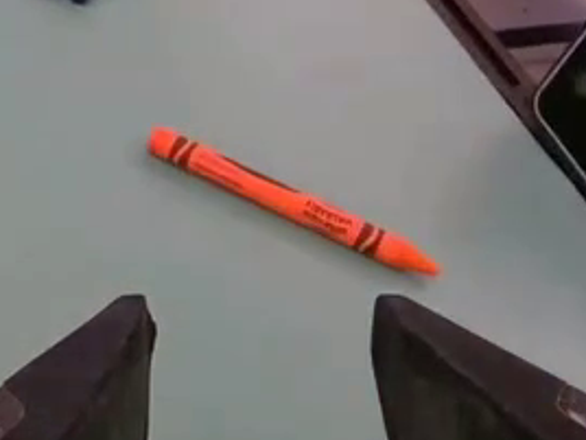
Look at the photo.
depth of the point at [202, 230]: 201 mm
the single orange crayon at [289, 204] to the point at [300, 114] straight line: 50 mm
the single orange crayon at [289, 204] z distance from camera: 209 mm
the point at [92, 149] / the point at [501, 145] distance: 144 mm
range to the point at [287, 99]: 251 mm
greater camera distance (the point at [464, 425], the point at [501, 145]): The point at [501, 145]
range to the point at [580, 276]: 229 mm
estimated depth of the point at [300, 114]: 247 mm
